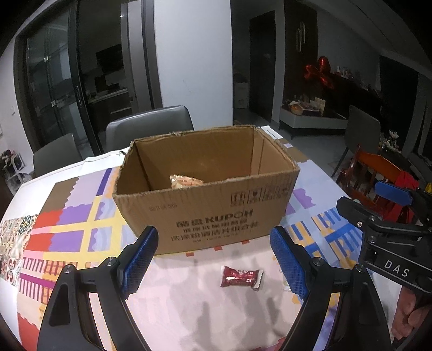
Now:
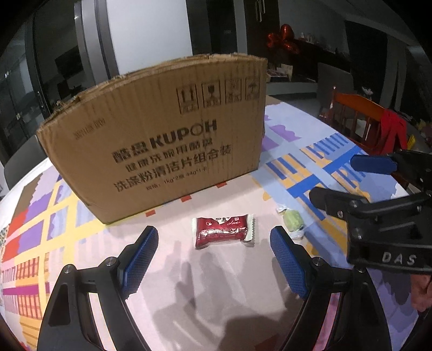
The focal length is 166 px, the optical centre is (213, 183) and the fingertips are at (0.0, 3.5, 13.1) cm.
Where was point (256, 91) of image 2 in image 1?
[285, 192]
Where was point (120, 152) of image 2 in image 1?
[182, 222]
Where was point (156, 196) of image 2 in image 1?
[198, 245]
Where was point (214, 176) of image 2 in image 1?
[242, 237]
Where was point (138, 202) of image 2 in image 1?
[183, 247]
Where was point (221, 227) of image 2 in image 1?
[240, 277]
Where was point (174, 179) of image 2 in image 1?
[214, 238]
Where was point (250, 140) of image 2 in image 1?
[272, 219]
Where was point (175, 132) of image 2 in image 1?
[224, 216]
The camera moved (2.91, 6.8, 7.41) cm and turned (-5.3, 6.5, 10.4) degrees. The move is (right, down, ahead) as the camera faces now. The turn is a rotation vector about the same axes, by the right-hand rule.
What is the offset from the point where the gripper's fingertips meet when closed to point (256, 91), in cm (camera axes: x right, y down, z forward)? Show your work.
In image 1: (285, 192)
Lens distortion: too large to triangulate
Estimated depth ≈ 14.3 cm
Right of the camera ≈ 4.2 cm
Down from the camera ≈ -9.1 cm
From the fingertips = (right, down, depth) - fingertips = (4.2, -9.1, 14.3) - (0.0, 3.5, 13.1) = (4.2, -12.6, 1.2) cm
Between the fingers? no
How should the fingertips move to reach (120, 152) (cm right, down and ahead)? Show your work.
In image 1: (182, 222)
Lens distortion: too large to triangulate
Estimated depth ≈ 13.2 cm
Right of the camera ≈ -8.5 cm
Down from the camera ≈ -2.8 cm
From the fingertips = (right, down, depth) - fingertips = (-8.5, -2.8, 13.2) - (0.0, 3.5, 13.1) = (-8.5, -6.3, 0.1) cm
Between the fingers? no
